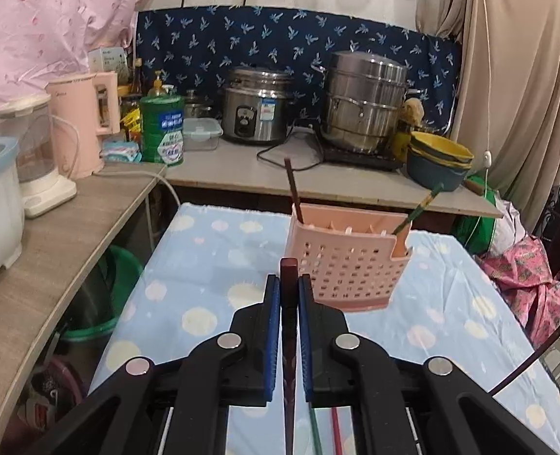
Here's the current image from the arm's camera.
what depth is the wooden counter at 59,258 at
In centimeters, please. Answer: Approximately 37.4 cm
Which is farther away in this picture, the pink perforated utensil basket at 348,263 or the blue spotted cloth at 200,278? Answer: The blue spotted cloth
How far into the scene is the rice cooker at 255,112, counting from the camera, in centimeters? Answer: Approximately 91.7 cm
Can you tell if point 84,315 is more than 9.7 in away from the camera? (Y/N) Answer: Y
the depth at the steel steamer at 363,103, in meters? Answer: Approximately 0.824 m
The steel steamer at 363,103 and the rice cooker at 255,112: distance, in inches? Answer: Approximately 13.6 in
